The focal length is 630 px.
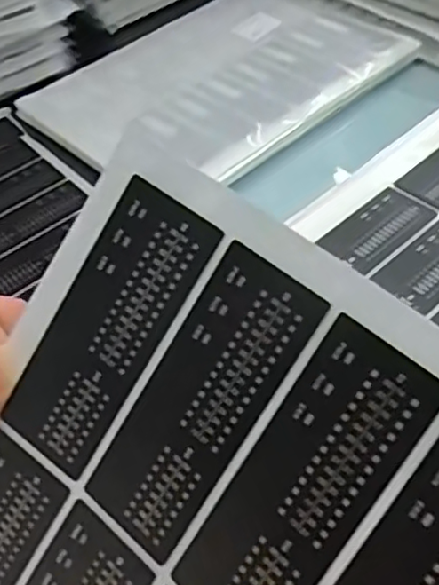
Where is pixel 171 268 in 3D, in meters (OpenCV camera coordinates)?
(-0.014, -0.007, 0.192)

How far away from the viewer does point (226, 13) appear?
1.907 feet

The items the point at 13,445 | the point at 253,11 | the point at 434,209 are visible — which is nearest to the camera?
the point at 13,445

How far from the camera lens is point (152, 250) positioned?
0.194m

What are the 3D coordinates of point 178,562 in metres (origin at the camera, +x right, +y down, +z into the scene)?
(-0.012, 0.080, 0.188)

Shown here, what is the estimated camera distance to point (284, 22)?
570 mm

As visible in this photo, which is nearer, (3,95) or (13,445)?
(13,445)

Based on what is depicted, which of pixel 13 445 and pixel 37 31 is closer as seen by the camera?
pixel 13 445

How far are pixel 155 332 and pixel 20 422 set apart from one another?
0.058m

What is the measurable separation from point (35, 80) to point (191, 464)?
462mm

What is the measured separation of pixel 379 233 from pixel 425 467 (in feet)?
0.682

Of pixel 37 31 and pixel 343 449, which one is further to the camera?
pixel 37 31

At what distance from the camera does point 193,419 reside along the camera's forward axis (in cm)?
18.7

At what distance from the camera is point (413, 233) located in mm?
344

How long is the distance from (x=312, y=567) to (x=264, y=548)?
0.014 metres

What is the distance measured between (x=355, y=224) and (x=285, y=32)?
28.3cm

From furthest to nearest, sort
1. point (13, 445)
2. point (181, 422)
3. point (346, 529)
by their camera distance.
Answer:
1. point (13, 445)
2. point (181, 422)
3. point (346, 529)

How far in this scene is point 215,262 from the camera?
7.41 inches

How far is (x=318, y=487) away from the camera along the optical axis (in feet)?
0.550

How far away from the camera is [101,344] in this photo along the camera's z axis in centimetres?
20.1

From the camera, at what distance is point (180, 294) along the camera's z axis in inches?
7.53

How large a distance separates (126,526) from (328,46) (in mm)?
453

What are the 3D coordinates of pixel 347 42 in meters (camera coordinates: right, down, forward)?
(0.108, -0.212, 0.530)
